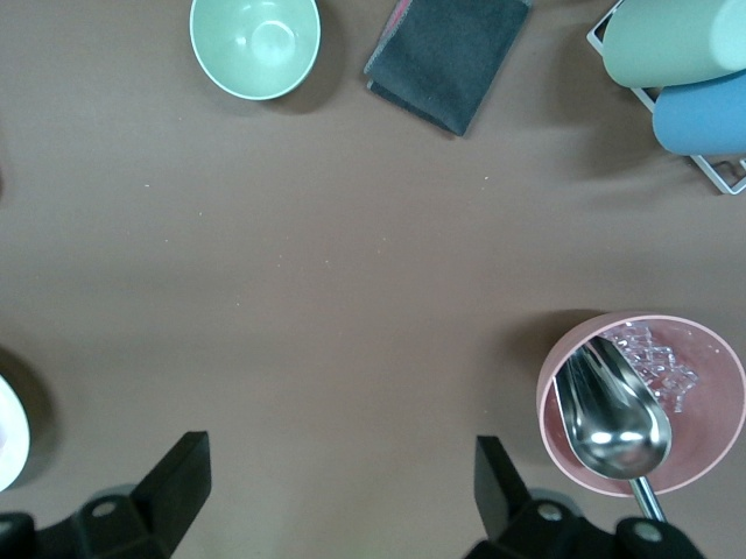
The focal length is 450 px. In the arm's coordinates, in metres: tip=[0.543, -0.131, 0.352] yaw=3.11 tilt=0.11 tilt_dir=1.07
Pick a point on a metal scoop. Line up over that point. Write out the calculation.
Metal scoop: at (613, 415)
Where the gripper would land: (379, 267)
Gap right in the picture ≈ 0.240 m
Gap up in the picture ≈ -0.141 m
Picture right, in the arm's axes = (cos(yaw), sin(yaw)) = (cos(3.11), sin(3.11)) = (-1.000, 0.032)
Picture up, in the arm's axes = (-sin(yaw), cos(yaw)) = (-0.032, -1.000)
Move = gap right × picture right + gap up × picture up = 0.240 × (-1.000, 0.032) + (-0.141) × (-0.032, -1.000) = (-0.235, 0.149) m
Target = tip + move = (0.543, -0.131) + (-0.235, 0.149) = (0.308, 0.018) m
Distance to move = √((-0.235)² + 0.149²) = 0.278 m
Lined up before moving (within 0.02 m)? 0.278 ≥ 0.02, so no
